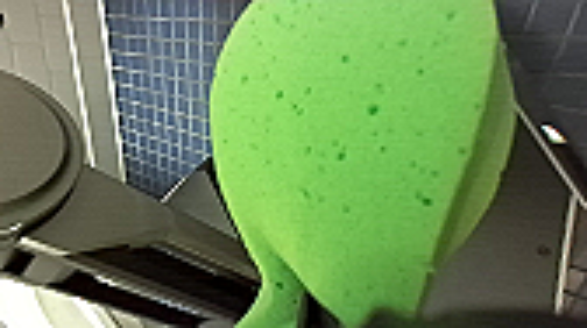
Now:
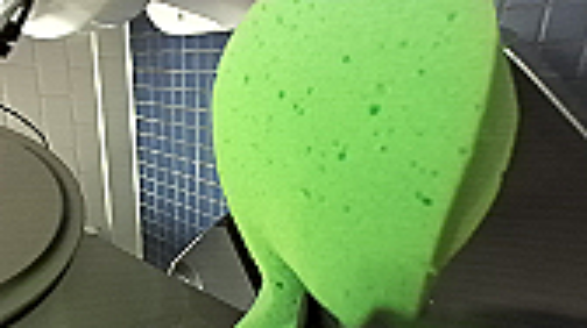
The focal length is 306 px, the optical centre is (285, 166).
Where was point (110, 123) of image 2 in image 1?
[85, 72]
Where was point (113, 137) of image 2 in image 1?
[90, 86]
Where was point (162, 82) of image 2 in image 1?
[138, 29]
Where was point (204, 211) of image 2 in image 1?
[189, 162]
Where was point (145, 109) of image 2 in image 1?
[122, 60]
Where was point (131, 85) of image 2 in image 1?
[104, 31]
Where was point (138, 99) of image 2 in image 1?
[113, 47]
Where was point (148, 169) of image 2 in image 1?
[128, 120]
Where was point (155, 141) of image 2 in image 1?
[134, 92]
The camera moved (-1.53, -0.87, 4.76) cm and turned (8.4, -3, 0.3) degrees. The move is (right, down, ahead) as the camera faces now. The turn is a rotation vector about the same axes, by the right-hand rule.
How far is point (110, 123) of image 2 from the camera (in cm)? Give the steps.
Same point in image 1: (85, 72)
Lens distortion: small
Corrected for the turn = (85, 72) rotated by (-8.4, 3, -0.3) degrees = (113, 122)
Shift in x = 113 - 110 = 3 px, too small to triangulate
Estimated depth: about 104.4 cm
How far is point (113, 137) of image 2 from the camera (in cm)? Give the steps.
Same point in image 1: (90, 86)
Lens distortion: small
Corrected for the turn = (90, 86) rotated by (-8.4, 3, -0.3) degrees = (116, 135)
Shift in x = 116 - 113 = 3 px, too small to triangulate
Estimated depth: about 106.0 cm
